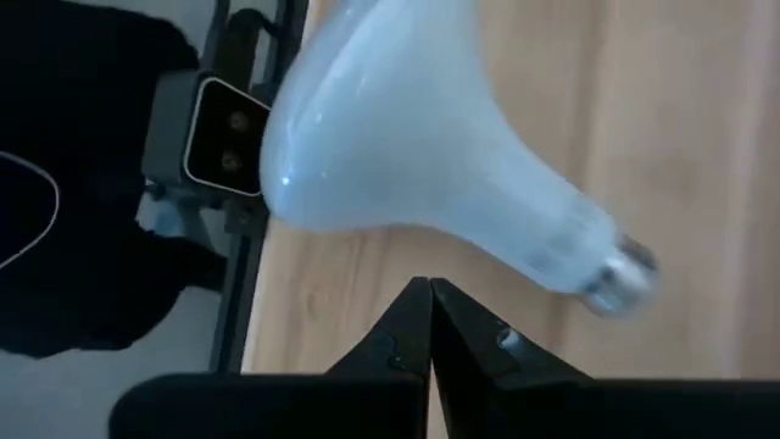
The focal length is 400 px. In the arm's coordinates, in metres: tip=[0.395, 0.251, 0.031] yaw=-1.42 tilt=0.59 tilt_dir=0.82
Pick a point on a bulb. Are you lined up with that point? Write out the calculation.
Bulb: at (464, 181)
Spot straight below the gripper: (466, 281)
Offset right in the image ≈ 0.010 m
Offset up in the image ≈ 0.029 m
Image right, in the arm's axes = (cos(yaw), sin(yaw)) = (cos(-1.42), sin(-1.42)) = (0.150, -0.989)
Image up, in the arm's axes = (-sin(yaw), cos(yaw)) = (0.989, 0.150)
Move = offset right * image right + offset up * image up = 0.010 * (0.150, -0.989) + 0.029 * (0.989, 0.150) = (0.030, -0.006) m
New position = tip + move = (0.395, 0.251) + (0.030, -0.006) = (0.425, 0.245) m
Length of the move = sqrt(0.030^2 + (-0.006)^2) = 0.031 m
Lined up (within 0.02 m)? 0.031 >= 0.02, so no
